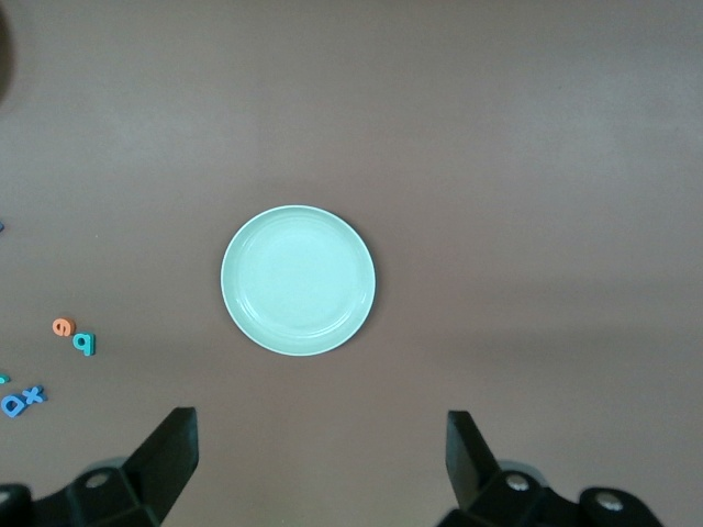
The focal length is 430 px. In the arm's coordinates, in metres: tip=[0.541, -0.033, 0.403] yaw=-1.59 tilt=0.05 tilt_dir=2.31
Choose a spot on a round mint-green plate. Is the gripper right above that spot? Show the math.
Round mint-green plate: at (299, 277)
Going straight down, the gripper lands at: (354, 265)
Gap right in the picture ≈ -0.073 m
Gap up in the picture ≈ -0.015 m
Picture right, in the arm's axes = (cos(yaw), sin(yaw)) = (cos(-1.59), sin(-1.59)) = (-0.019, -1.000)
Picture up, in the arm's axes = (-sin(yaw), cos(yaw)) = (1.000, -0.019)
Move = gap right × picture right + gap up × picture up = -0.073 × (-0.019, -1.000) + (-0.015) × (1.000, -0.019) = (-0.014, 0.073) m
New position = tip + move = (0.541, -0.033) + (-0.014, 0.073) = (0.527, 0.040) m
Length of the move = √((-0.014)² + 0.073²) = 0.074 m
Lined up (within 0.02 m)? 0.074 ≥ 0.02, so no
